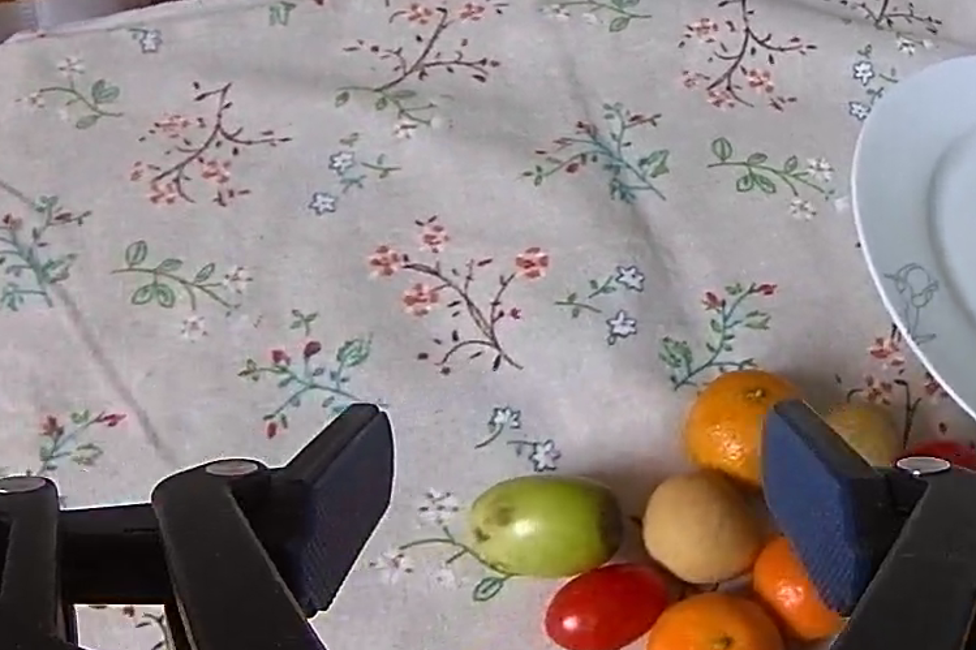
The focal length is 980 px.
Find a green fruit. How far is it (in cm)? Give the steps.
Position in the image: (531, 526)
Edges: (467, 526), (622, 526)
Apparent span = 622 − 467 = 155 px
Actual span ≈ 3.8 cm
Depth = focal length × actual span / apparent span = 980 × 3.8 / 155 = 24.0 cm
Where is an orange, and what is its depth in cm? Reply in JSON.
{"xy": [705, 637], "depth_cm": 20.7}
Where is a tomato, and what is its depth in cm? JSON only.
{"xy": [603, 608], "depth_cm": 21.8}
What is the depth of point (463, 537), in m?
0.244
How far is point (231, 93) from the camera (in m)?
0.337
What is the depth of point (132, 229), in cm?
29.5
